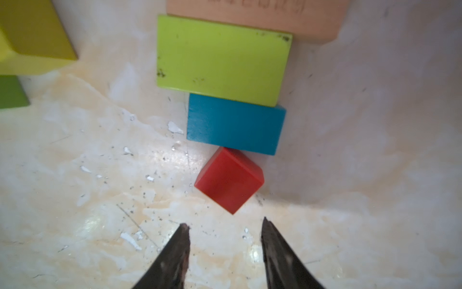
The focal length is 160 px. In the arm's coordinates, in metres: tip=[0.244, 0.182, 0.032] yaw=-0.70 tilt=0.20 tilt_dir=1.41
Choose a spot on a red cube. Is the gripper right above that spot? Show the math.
Red cube: pixel (230, 180)
Going straight down, the gripper lands at: (230, 205)
Gap right in the picture ≈ 0.001 m
Gap up in the picture ≈ 0.028 m
Picture right, in the arm's axes = (cos(yaw), sin(yaw)) = (cos(-0.70), sin(-0.70)) = (0.765, -0.644)
Picture up, in the arm's axes = (-sin(yaw), cos(yaw)) = (0.644, 0.765)
Move = gap right × picture right + gap up × picture up = 0.001 × (0.765, -0.644) + 0.028 × (0.644, 0.765) = (0.019, 0.021) m
New position = tip + move = (0.244, 0.182) + (0.019, 0.021) = (0.263, 0.203) m
Length of the move = √(0.019² + 0.021²) = 0.028 m
Lined up (within 0.02 m)? 0.028 ≥ 0.02, so no
